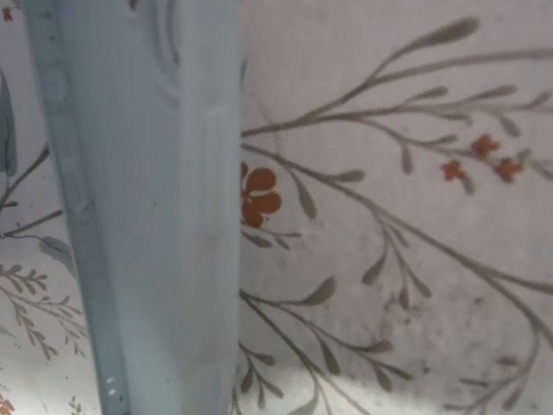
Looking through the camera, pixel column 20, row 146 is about 12.4 centimetres away.
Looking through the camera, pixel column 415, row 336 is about 9.8 centimetres away.
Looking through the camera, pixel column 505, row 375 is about 9.4 centimetres away.
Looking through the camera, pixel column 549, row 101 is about 8.0 centimetres away.
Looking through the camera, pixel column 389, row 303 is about 9.8 centimetres away.
